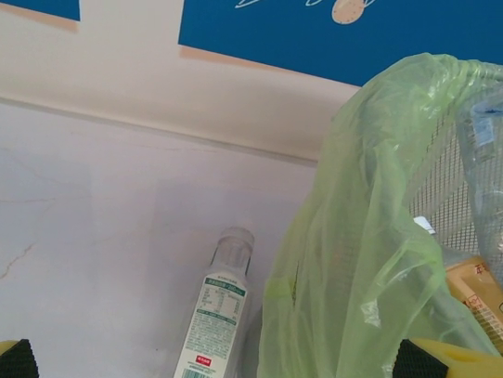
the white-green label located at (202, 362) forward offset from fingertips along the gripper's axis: 6 in.
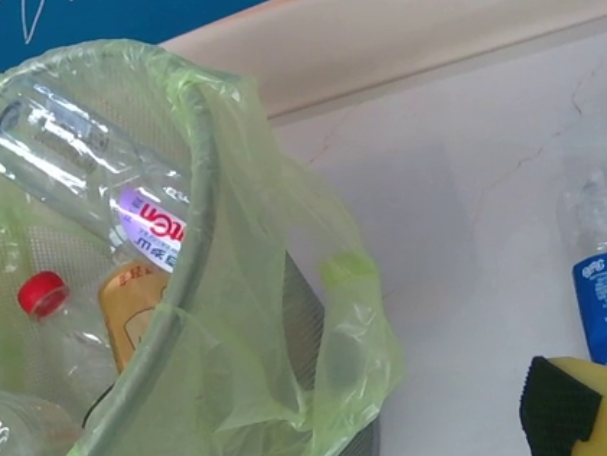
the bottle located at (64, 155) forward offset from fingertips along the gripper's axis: 9 in.
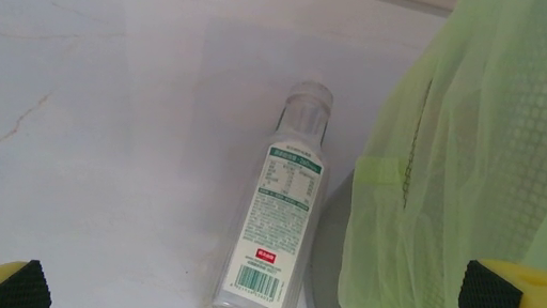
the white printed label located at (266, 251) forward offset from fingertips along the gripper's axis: 5 in.
